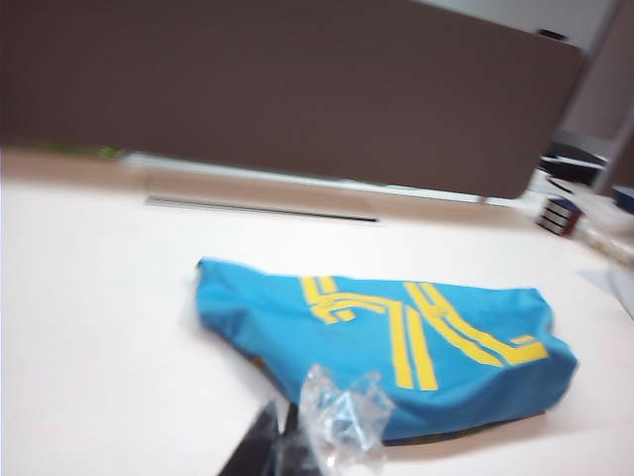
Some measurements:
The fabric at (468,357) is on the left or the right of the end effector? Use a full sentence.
Relative to my fingers, the fabric is on my right.
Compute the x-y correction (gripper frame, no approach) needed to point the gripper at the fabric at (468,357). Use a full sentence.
The in-plane displacement from the gripper axis to the fabric at (468,357) amounts to 0.145 m right and 0.232 m down.
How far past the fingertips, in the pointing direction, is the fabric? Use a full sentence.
Moving straight along its axis, the tool tip reaches the level of the fabric after 0.263 m.
